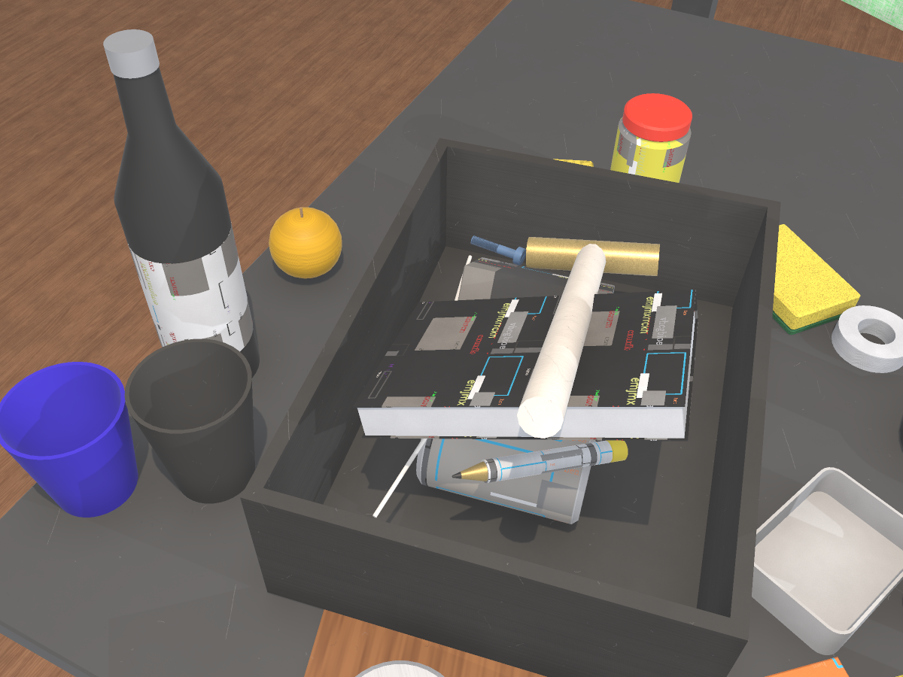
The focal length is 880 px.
What distance separates the cup located at (67,424) from the camera? [centimeters] Answer in a sentence. Measured from the camera, the cup located at (67,424) is 66.6 centimetres away.
How far does the camera sit from the tray located at (828,560)? [centimeters] Answer in a sentence. Looking through the camera, the tray located at (828,560) is about 63.8 centimetres away.
The surface at (795,22) and the surface at (591,623): which of them is farther from the lens? Answer in a sentence. Of the surface at (795,22) and the surface at (591,623), the more distant from the viewpoint is the surface at (795,22).
